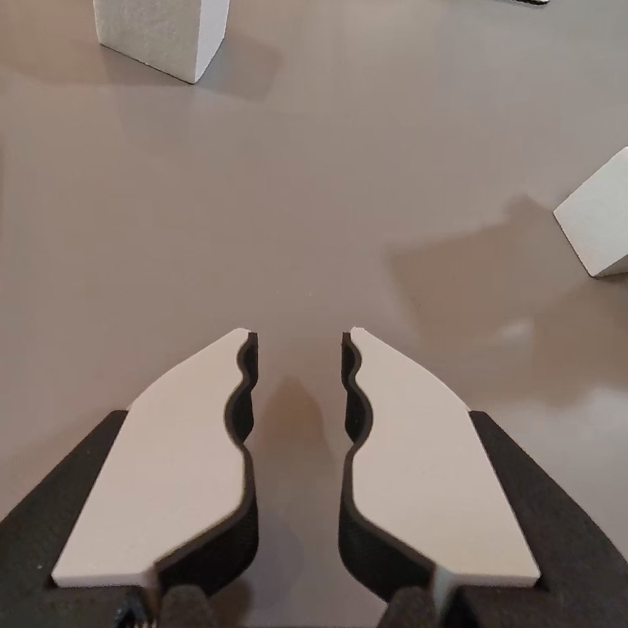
Point (472,509) or point (247,429), which one's closer?
(a) point (247,429)
(b) point (472,509)
(b)

depth from camera for point (97,313)
(a) 16.4 cm
(b) 8.1 cm
(a)

Point (349,101) — depth?
(a) 16.6 cm
(b) 27.6 cm
(c) 46.1 cm
(d) 76.9 cm
(b)

